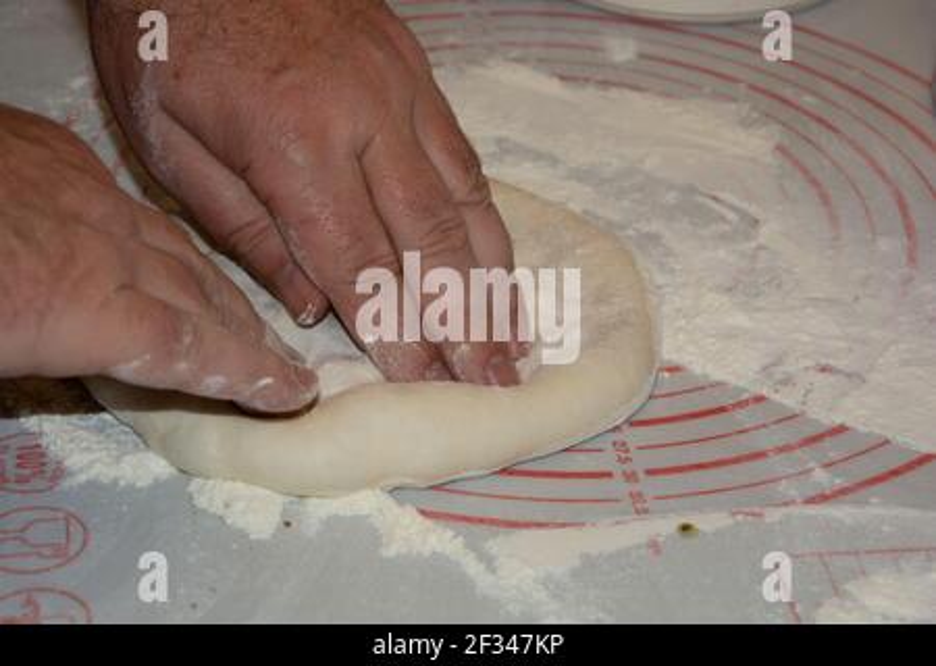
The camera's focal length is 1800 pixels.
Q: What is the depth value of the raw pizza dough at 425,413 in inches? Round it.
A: Seen from the camera, the raw pizza dough at 425,413 lies at a depth of 26 inches.
